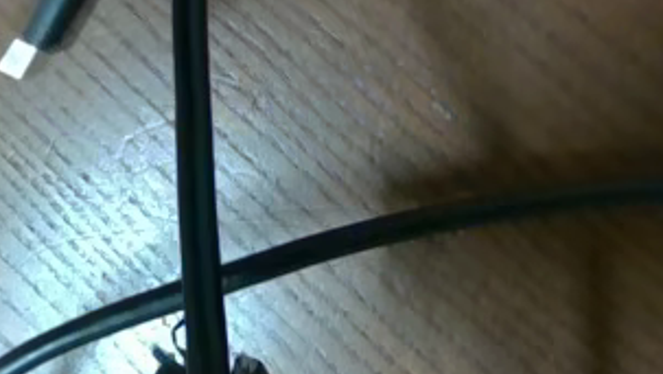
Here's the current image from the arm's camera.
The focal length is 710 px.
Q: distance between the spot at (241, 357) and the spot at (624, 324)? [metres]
0.069 m.

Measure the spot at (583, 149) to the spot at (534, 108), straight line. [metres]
0.010 m.

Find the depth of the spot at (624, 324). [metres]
0.132 m.

